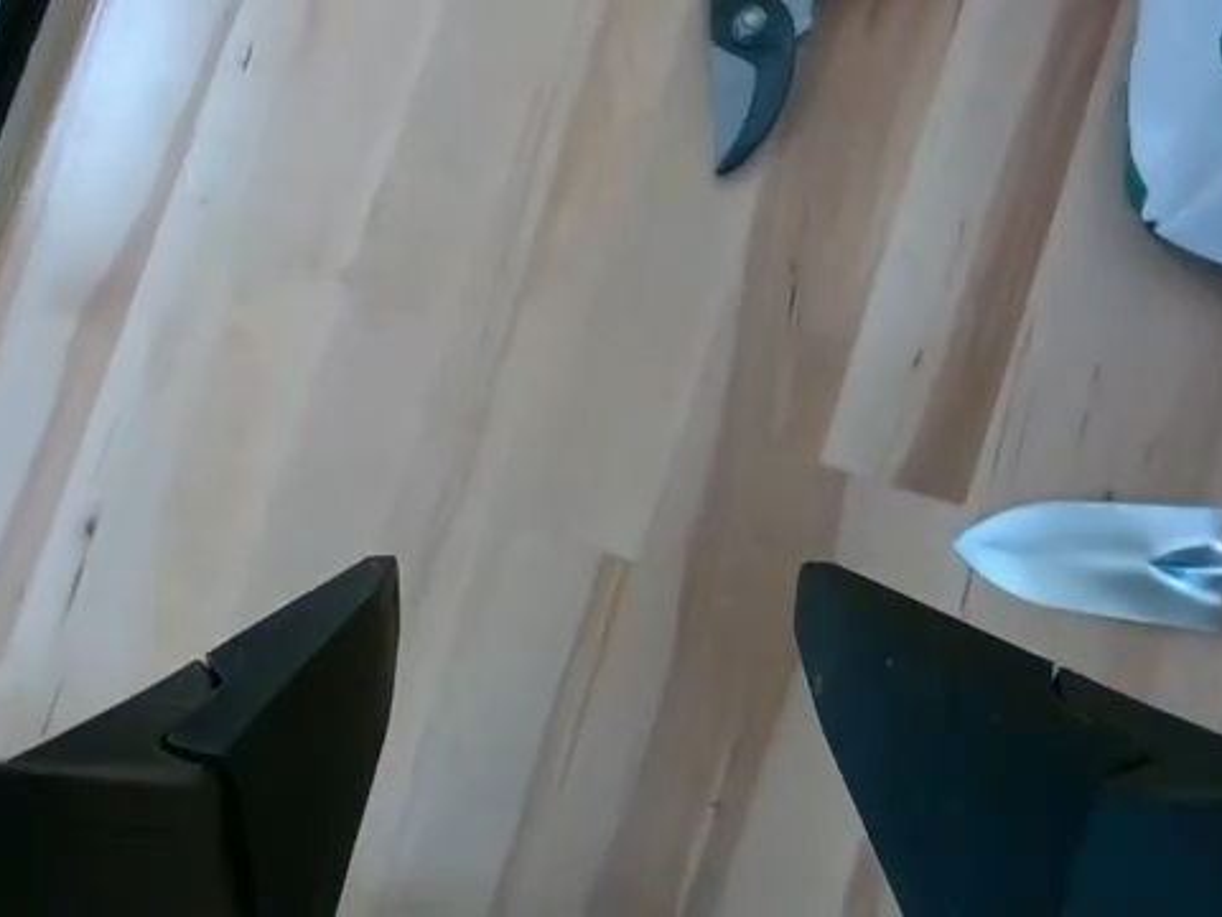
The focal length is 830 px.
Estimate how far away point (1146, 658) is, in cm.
23.3
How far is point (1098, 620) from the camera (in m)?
0.24
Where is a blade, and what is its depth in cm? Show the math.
Pixel: (1062, 551)
Edges: (1088, 611), (1093, 502)
Size in pixels = √((1093 − 1088)² + (611 − 502)²) = 109 px
Physical size ≈ 3.2 cm
Depth = focal length × physical size / size in pixels = 830 × 3.2 / 109 = 24.4 cm
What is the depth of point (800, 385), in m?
0.27
